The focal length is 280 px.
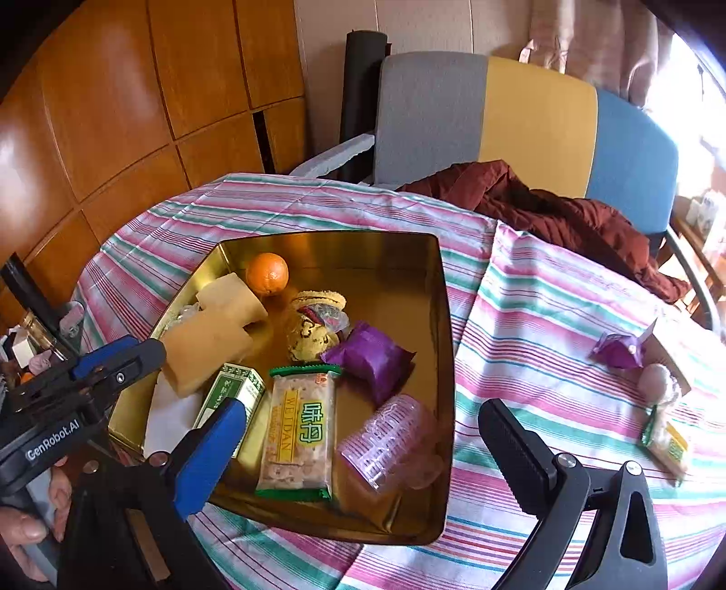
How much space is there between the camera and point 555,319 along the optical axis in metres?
0.259

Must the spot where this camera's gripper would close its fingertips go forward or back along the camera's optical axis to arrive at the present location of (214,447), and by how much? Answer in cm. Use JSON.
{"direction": "back", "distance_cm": 5.0}

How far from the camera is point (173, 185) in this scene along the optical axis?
0.709 metres

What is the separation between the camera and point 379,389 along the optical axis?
20.6 cm

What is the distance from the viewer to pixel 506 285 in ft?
1.015

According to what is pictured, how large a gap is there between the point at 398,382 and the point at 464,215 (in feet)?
1.015

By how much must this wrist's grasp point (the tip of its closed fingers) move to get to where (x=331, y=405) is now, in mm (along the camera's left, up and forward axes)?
(23, -28, 70)

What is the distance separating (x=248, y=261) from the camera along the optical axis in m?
0.338

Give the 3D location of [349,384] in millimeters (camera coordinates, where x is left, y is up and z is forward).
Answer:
(10, -56, 232)

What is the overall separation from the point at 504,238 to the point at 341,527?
16.15 inches

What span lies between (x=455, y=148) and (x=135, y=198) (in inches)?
40.97

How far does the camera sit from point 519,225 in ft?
1.392

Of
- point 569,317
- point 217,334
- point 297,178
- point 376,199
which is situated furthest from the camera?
point 297,178

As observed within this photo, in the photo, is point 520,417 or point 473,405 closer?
point 520,417

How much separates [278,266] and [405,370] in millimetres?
172

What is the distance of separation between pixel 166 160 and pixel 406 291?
0.910 metres

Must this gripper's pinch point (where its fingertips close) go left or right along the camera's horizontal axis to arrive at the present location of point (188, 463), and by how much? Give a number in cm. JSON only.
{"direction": "left", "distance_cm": 5.2}

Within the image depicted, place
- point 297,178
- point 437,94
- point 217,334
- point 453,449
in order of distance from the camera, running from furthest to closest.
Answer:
point 437,94
point 297,178
point 217,334
point 453,449

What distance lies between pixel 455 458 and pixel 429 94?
98.9 centimetres

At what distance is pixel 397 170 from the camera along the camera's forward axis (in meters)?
0.902

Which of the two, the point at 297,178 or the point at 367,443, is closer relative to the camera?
the point at 367,443

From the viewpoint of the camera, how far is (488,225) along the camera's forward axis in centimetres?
37.5

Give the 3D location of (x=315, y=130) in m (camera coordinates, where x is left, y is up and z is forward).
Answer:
(0.239, 0.972, 1.198)

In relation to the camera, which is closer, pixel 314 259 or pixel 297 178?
pixel 314 259

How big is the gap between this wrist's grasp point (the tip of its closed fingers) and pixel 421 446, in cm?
7.1

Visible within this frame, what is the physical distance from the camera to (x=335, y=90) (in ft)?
3.263

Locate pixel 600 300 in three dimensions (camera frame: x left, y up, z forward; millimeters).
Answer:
(-323, 24, 275)
